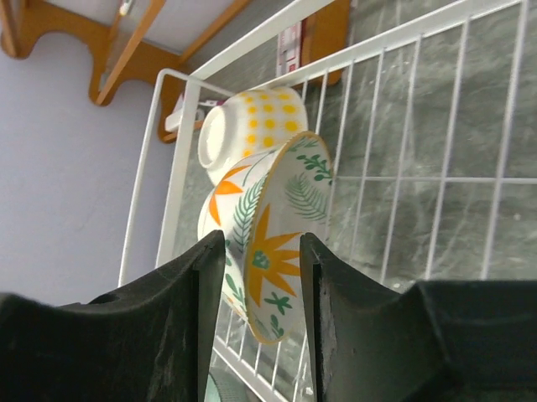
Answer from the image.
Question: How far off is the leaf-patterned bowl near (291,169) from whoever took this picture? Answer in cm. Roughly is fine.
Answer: 20 centimeters

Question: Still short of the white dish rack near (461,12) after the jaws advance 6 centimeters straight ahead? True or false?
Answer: true

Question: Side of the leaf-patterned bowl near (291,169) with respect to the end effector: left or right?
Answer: right

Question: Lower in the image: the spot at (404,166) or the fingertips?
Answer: the fingertips

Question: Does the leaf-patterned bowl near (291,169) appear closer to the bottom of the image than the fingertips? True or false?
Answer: false

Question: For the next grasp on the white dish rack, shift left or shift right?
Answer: right

